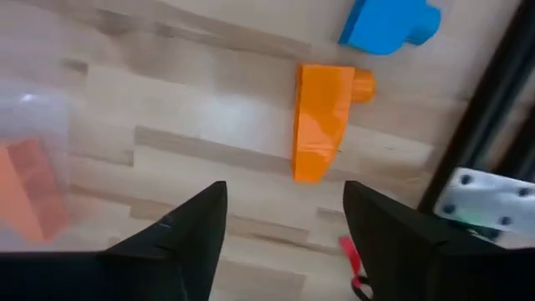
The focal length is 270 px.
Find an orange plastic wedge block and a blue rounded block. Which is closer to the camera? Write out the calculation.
Orange plastic wedge block: pixel (323, 119), depth ≈ 21.4 cm
Blue rounded block: pixel (388, 24), depth ≈ 19.0 cm
Comparison: 19.0 < 21.4
Closer to the camera: blue rounded block
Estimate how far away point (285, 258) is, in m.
0.300
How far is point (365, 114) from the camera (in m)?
0.244
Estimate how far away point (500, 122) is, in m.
0.229
